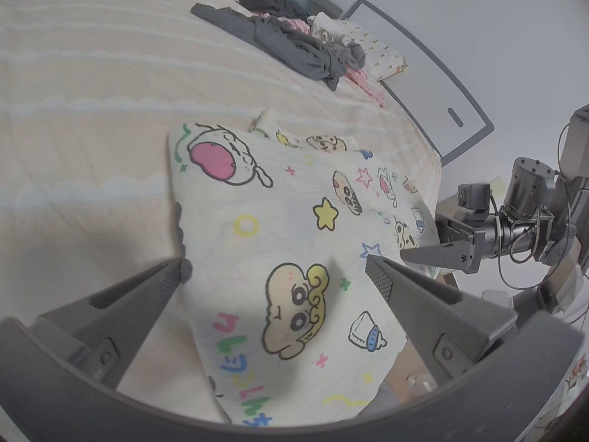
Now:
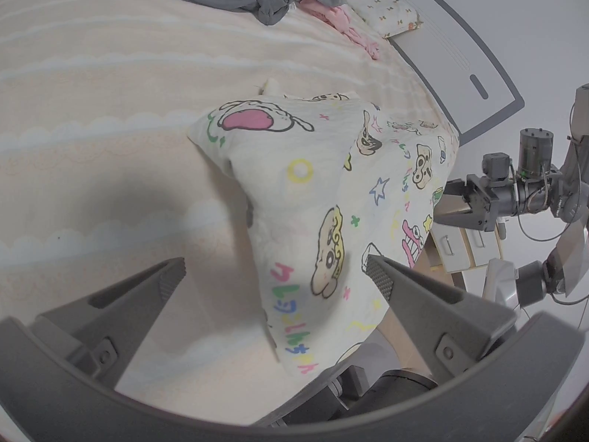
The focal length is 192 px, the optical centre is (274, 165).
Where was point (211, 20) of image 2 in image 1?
[315, 90]
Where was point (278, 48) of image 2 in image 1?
[349, 112]
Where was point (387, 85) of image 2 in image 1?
[395, 129]
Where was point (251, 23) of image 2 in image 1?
[329, 92]
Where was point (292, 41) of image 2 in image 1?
[351, 105]
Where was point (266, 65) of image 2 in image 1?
[353, 127]
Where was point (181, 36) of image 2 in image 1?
[314, 105]
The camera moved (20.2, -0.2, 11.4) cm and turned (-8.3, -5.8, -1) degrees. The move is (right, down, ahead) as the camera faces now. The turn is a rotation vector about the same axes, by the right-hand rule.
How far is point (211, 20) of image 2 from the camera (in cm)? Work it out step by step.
Same point in image 1: (315, 90)
Lens distortion: too large to triangulate
Depth by eye ~ 21.3 cm
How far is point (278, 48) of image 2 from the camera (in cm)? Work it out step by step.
Same point in image 1: (349, 112)
Lens distortion: too large to triangulate
Depth by eye ~ 24.8 cm
